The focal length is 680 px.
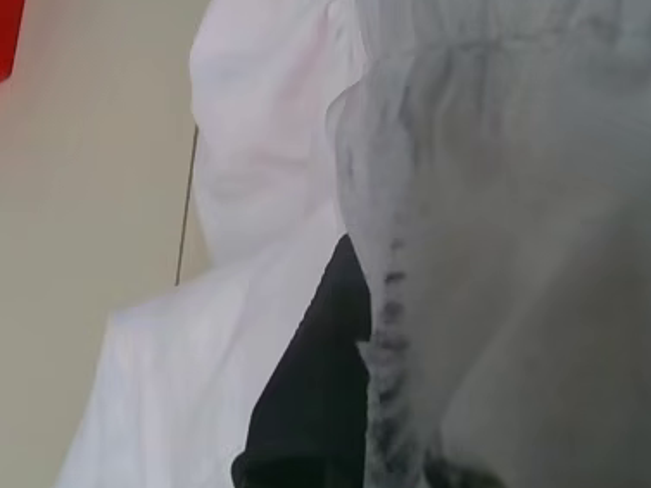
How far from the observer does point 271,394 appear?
0.07 m

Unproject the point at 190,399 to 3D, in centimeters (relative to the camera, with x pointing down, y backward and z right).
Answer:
(5.0, -22.4, -4.3)

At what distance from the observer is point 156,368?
0.770 ft

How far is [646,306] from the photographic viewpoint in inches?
3.15

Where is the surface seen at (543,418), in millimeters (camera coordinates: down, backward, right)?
(19, -73, 23)

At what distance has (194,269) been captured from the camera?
0.29m

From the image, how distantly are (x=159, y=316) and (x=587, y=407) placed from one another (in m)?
0.18

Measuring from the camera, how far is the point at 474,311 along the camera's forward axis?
0.08 m

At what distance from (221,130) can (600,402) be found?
0.558 feet

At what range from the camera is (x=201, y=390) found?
0.22 metres

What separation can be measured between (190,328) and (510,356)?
0.545 ft

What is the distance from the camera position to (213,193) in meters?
0.24

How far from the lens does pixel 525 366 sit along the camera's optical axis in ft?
0.24

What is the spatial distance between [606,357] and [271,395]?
1.49 inches

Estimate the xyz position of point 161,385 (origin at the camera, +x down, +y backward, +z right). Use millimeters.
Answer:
(47, -233, -54)

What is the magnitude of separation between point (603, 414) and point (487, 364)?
1.4 centimetres

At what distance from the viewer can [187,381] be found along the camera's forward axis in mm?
226
